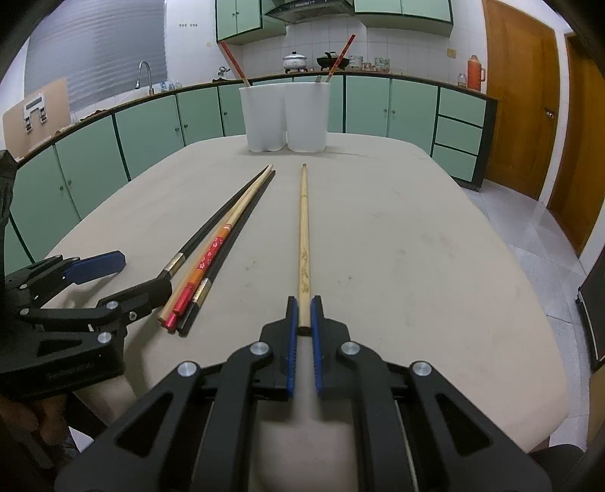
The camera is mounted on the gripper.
What's the z-distance of the spot at (342, 403) from the camera? Answer in centimeters. Number only.
8.8
Find the difference in distance from the camera, the spot at (366, 139) versus the spot at pixel (303, 220). Answer in centimeters. Number only.
25.3
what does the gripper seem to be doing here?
picking up and sorting chopsticks
Work out how far the spot at (439, 353) is from the camera's viewpoint. Answer in centimeters. Number only.
10.1
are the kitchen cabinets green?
yes, light green
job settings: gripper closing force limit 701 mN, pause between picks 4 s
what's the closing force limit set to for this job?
the closing force limit is set to 701 mN.
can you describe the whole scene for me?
a black gripper is at a pale table in a kitchen, with a light wooden stick between its jaws and a small bunch of sticks lying to the left. two whitish cups stand at the far end with red-ended sticks poking out. behind them are green cabinets, a counter with cookware and brown wooden doors.
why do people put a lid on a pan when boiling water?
the lid keeps heat and steam in, so the water boils faster.
